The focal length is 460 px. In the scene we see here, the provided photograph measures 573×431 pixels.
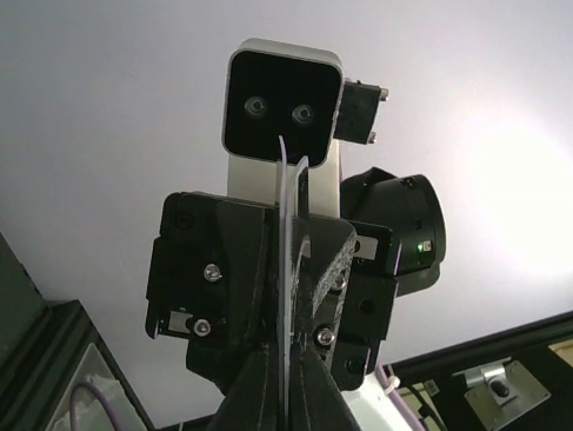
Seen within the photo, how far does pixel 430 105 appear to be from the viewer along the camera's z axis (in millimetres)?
601

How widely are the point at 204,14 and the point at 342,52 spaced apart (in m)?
0.172

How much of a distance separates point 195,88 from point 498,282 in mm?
534

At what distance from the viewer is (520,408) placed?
0.727 metres

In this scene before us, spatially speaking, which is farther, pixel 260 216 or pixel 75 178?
pixel 75 178

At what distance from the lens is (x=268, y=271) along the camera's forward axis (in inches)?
5.64

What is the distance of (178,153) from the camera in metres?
0.604

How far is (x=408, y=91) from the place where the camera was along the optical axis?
59.2 cm

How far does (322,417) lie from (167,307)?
0.435 feet

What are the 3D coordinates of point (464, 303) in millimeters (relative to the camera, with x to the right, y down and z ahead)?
(280, 138, 729)

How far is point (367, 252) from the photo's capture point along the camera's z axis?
20.0cm

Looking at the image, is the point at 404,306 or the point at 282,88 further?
the point at 404,306

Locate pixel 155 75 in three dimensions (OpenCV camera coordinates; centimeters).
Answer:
(-16.1, -17.2, 56.4)

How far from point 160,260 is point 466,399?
0.766 m

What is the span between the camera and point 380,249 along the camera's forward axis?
7.92 inches

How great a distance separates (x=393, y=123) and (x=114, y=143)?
0.364 m

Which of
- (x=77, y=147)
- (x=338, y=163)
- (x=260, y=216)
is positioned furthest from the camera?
(x=77, y=147)

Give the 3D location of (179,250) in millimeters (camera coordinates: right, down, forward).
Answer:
(-43, 14, 184)

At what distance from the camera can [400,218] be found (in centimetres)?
26.3

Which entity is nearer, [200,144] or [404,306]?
[200,144]

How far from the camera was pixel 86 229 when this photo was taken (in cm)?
63.5

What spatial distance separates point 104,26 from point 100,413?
51.3 cm

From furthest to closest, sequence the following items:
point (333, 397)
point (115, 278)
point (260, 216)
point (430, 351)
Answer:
1. point (430, 351)
2. point (115, 278)
3. point (260, 216)
4. point (333, 397)
